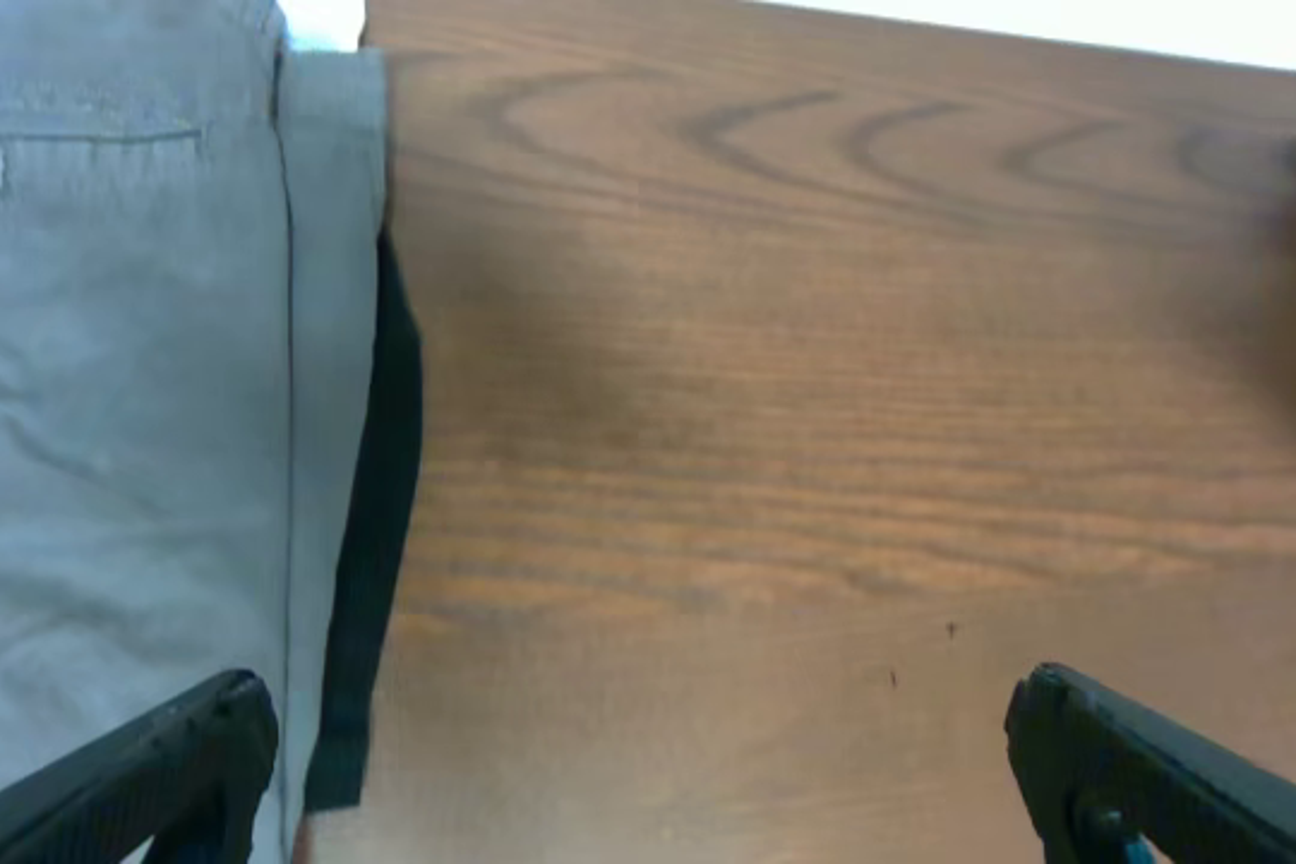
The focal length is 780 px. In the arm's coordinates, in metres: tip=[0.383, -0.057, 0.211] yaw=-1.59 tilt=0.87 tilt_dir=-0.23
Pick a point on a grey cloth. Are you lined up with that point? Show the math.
Grey cloth: at (123, 322)
Going straight down, the gripper lands at: (495, 733)
Error right in the image ≈ -0.144 m
Error up in the image ≈ 0.131 m
Image right, in the arm's axes = (cos(yaw), sin(yaw)) = (cos(-1.59), sin(-1.59)) = (-0.019, -1.000)
Image up, in the arm's axes = (-sin(yaw), cos(yaw)) = (1.000, -0.019)
Move = error right * image right + error up * image up = -0.144 * (-0.019, -1.000) + 0.131 * (1.000, -0.019) = (0.134, 0.142) m
New position = tip + move = (0.383, -0.057) + (0.134, 0.142) = (0.517, 0.085) m
Length of the move = sqrt(0.134^2 + 0.142^2) = 0.195 m
Lined up (within 0.02 m)? 0.195 >= 0.02, so no
